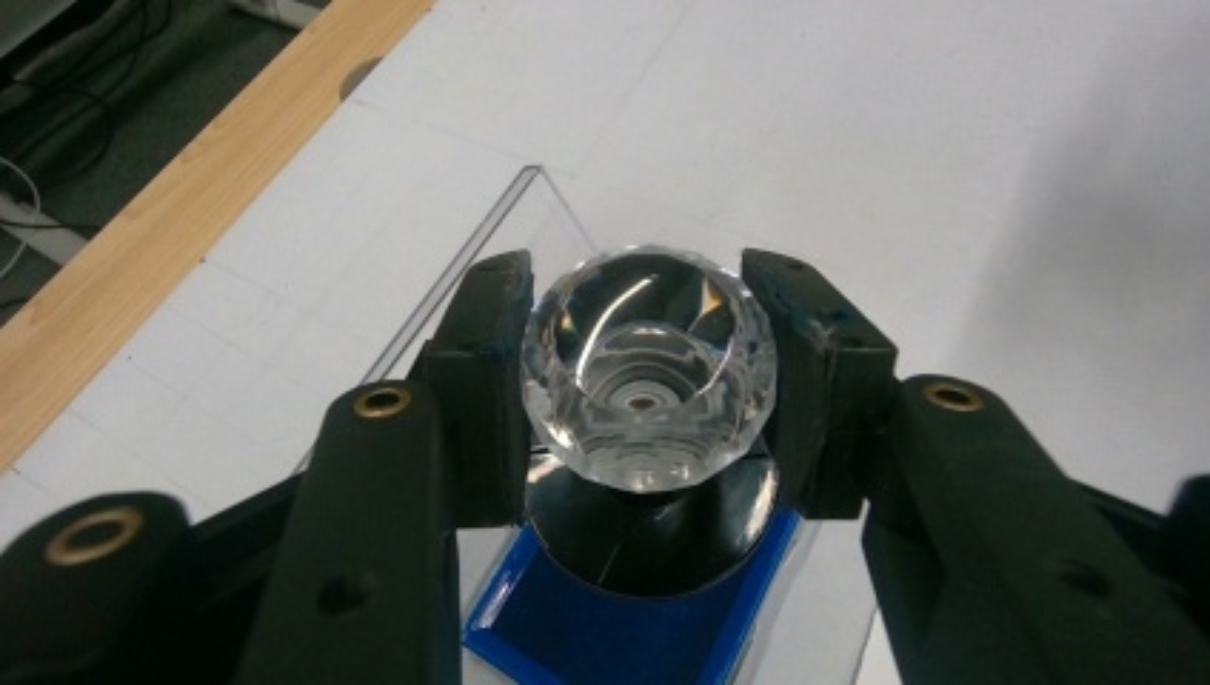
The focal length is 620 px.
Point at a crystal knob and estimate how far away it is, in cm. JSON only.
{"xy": [649, 355], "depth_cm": 10.0}
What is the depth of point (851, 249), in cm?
26.9
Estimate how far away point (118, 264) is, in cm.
34.3
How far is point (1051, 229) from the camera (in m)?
0.261
